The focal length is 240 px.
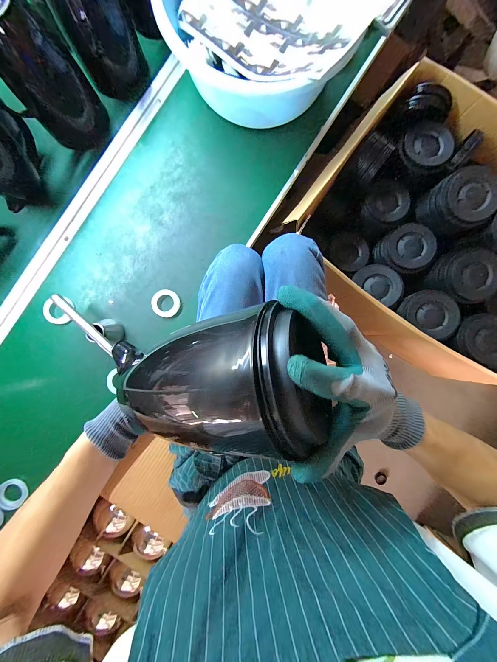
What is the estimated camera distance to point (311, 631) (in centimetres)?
15.4

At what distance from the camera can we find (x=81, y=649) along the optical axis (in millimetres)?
200

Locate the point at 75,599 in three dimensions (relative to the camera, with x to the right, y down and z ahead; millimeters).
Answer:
(-421, 656, 584)

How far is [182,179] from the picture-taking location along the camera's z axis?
0.532m

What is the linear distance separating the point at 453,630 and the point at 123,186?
0.743m

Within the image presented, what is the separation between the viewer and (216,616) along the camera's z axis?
0.562ft

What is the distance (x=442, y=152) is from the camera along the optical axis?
553 mm

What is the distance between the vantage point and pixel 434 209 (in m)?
0.551

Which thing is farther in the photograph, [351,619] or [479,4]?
[479,4]

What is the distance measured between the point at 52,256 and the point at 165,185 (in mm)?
287

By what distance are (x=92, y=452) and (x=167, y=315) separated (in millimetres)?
300

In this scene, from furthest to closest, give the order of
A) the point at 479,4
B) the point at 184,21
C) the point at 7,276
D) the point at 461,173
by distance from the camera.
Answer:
the point at 479,4
the point at 7,276
the point at 461,173
the point at 184,21

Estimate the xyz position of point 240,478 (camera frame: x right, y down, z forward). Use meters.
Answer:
(-0.010, 0.193, 0.313)

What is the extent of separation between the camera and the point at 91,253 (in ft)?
1.692

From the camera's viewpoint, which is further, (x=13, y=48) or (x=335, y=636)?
(x=13, y=48)

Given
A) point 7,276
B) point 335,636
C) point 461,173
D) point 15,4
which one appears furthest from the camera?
point 7,276

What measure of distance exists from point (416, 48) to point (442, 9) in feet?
0.353

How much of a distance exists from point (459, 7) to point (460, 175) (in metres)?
1.011

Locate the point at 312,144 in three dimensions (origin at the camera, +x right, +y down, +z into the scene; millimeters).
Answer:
(143, -416, 534)

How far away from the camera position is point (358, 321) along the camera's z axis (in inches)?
25.86

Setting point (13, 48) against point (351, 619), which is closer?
point (351, 619)

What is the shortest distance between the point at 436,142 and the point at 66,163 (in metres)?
0.853

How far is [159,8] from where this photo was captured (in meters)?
0.401
